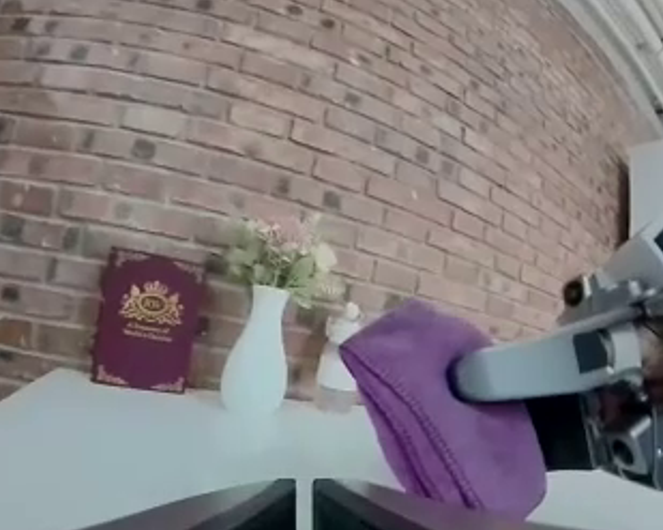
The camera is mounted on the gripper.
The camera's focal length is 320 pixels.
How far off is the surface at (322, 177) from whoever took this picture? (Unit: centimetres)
Looks like 66.0 cm.
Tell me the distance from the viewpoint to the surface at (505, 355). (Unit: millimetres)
148 mm, roughly.
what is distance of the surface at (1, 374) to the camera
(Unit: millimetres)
383 mm from the camera.
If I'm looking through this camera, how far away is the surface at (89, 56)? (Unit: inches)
That's 19.1 in.
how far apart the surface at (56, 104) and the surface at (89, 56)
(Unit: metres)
Just about 0.114 m.
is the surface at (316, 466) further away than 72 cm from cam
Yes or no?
no
